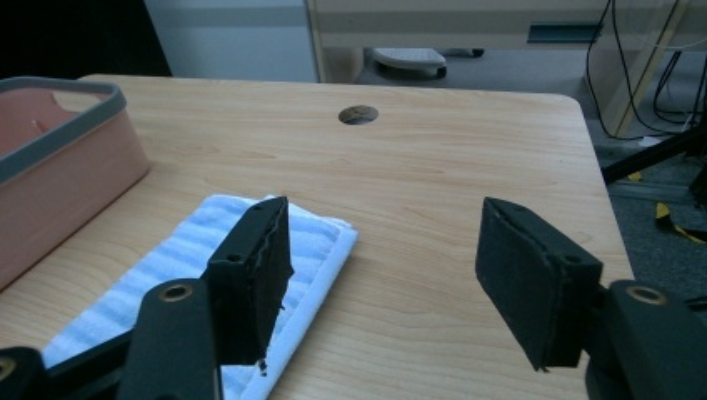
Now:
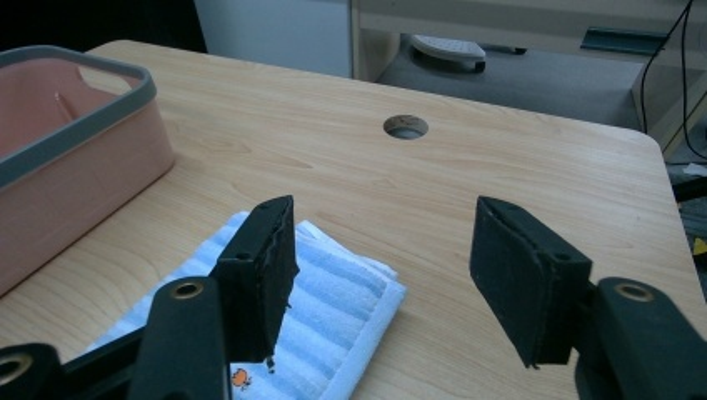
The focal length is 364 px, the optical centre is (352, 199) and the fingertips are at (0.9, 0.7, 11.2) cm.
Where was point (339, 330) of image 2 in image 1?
[302, 271]
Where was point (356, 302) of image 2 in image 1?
[314, 247]
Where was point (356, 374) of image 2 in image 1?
[316, 300]
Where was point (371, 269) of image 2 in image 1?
[326, 221]
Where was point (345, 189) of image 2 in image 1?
[306, 170]
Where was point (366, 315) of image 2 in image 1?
[323, 256]
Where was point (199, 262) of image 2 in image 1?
[176, 238]
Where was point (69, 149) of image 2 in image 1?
[50, 154]
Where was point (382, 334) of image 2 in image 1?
[339, 269]
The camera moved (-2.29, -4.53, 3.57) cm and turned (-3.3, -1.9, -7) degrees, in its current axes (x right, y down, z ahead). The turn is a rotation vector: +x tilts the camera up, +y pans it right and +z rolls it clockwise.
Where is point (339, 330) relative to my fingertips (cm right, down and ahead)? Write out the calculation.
In image 1: (302, 271)
Lens distortion: small
Without the rotation = (302, 271) rotated by (3.3, 1.9, 7) degrees = (308, 243)
Parallax in y = 243 − 330 = -87 px
Pixels from centre = 243 − 199 = 44 px
Depth = (focal length × move down − pixels from centre × move ahead) / parallax = (364 × (-4.53) − 44 × 3.57) / (-87) = (-1648.92 − 157.08) / (-87) = -1806 / (-87) = 20.8 cm
Right of the camera = (x − centre x) × depth / focal length = (339 − 352) × 20.8 / 364 = -0.7 cm
Down from the camera = (y − centre y) × depth / focal length = (330 − 199) × 20.8 / 364 = 7.5 cm
From the fingertips = (right, down, depth) − fingertips = (-0.7, 7.5, 20.8) − (0.9, 0.7, 11.2) = (-1.6, 6.8, 9.6) cm
Between the fingers? no
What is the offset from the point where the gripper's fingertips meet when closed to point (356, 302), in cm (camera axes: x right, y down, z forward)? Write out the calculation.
In image 1: (314, 247)
Lens distortion: small
Without the rotation = (314, 247) rotated by (3.3, 1.9, 7) degrees = (322, 222)
Parallax in y = 222 − 302 = -80 px
Pixels from centre = 222 − 199 = 23 px
Depth = (focal length × move down − pixels from centre × move ahead) / parallax = (364 × (-4.53) − 23 × 3.57) / (-80) = (-1648.92 − 82.11) / (-80) = -1731.03 / (-80) = 21.6 cm
Right of the camera = (x − centre x) × depth / focal length = (356 − 352) × 21.6 / 364 = 0.2 cm
Down from the camera = (y − centre y) × depth / focal length = (302 − 199) × 21.6 / 364 = 6.1 cm
From the fingertips = (right, down, depth) − fingertips = (0.2, 6.1, 21.6) − (0.9, 0.7, 11.2) = (-0.7, 5.4, 10.4) cm
Between the fingers? no
